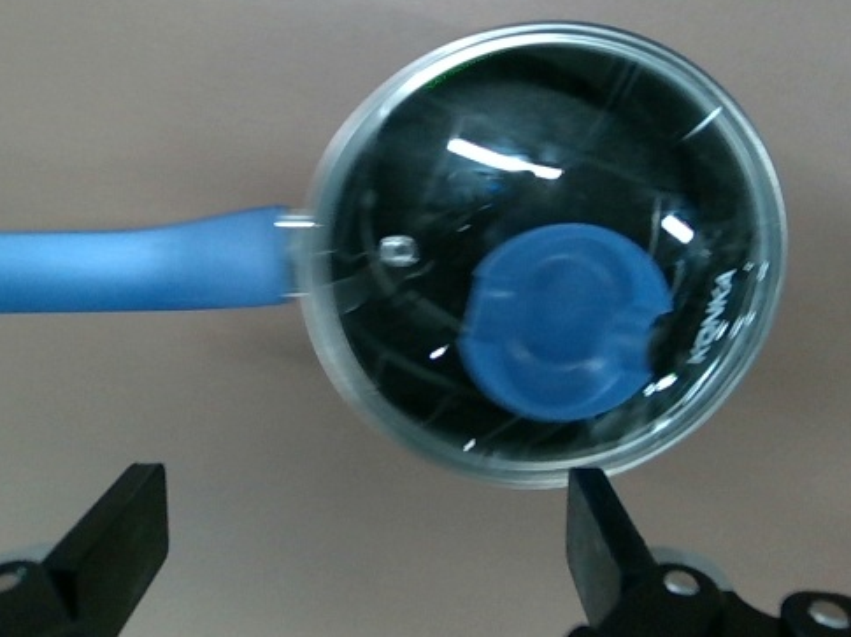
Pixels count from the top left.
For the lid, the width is 17.0 centimeters.
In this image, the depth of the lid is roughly 21.4 centimeters.
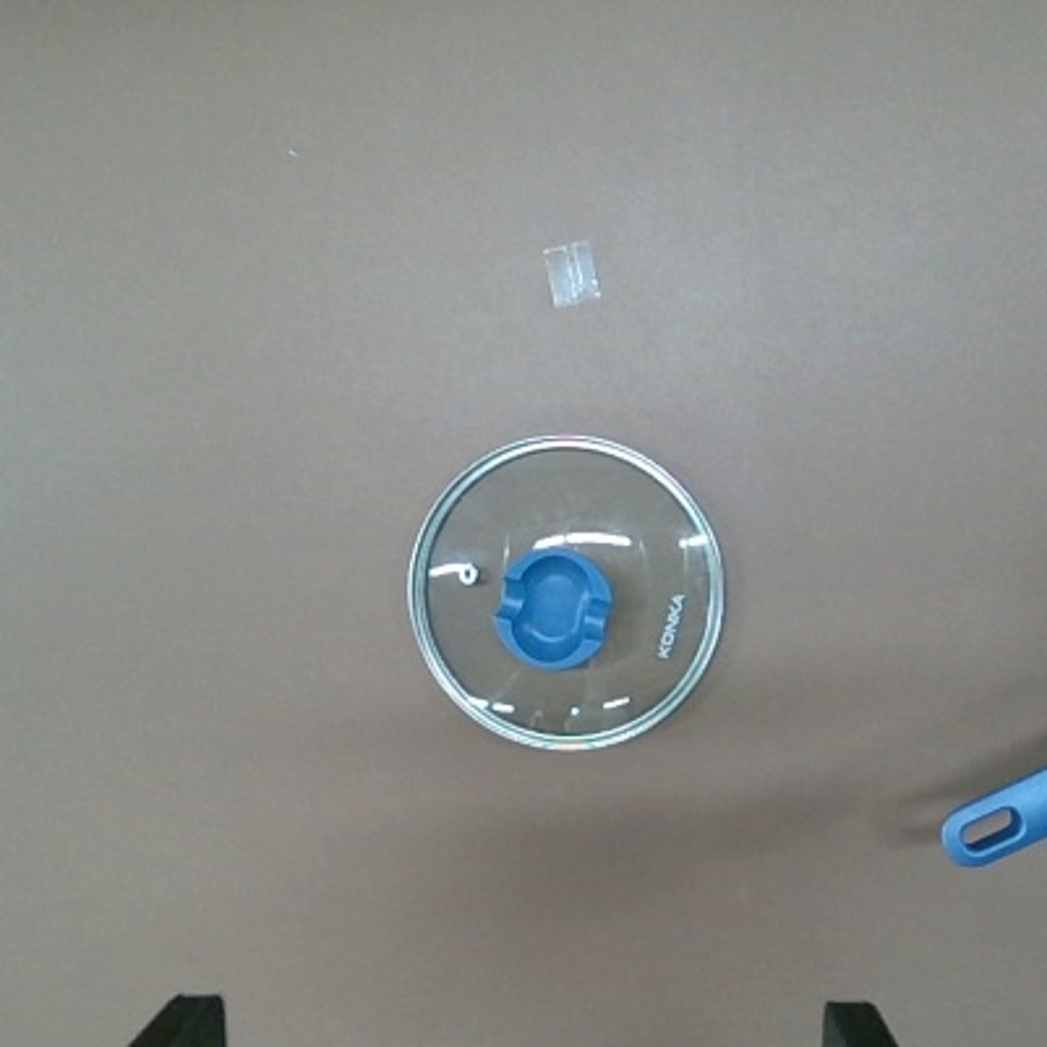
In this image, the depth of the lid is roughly 49.6 centimeters.
